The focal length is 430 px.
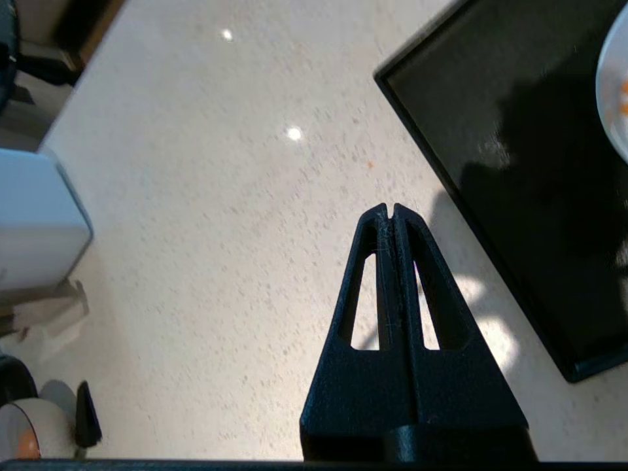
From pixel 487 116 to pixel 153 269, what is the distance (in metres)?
0.377

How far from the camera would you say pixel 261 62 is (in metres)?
0.406

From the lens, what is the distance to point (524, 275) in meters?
0.274

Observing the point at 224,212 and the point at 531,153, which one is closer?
the point at 531,153

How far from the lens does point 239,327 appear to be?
0.420 metres

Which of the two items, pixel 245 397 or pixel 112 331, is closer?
pixel 245 397

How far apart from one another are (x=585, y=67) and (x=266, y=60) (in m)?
0.267

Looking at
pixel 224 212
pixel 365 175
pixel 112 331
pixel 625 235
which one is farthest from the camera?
pixel 112 331

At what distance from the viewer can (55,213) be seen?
51.2 centimetres

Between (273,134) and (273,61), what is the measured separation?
6.7 centimetres

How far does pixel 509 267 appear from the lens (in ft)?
0.919

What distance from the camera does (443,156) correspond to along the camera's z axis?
307mm

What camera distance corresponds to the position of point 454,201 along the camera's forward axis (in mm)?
299

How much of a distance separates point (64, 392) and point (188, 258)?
29.7cm

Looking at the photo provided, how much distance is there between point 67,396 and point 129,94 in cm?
39.4

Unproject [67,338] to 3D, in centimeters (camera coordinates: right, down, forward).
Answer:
(-31.8, 13.4, 58.2)

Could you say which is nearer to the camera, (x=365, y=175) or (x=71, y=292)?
(x=365, y=175)

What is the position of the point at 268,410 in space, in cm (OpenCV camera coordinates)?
(-4.2, 16.4, 40.2)

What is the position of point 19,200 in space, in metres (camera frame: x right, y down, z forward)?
(-0.316, -0.038, 0.490)

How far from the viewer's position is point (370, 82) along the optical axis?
1.128 feet

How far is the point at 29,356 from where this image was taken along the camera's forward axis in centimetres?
63.5

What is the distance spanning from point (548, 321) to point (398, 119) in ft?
0.603

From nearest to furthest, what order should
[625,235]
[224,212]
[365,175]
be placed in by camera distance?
[625,235] < [365,175] < [224,212]
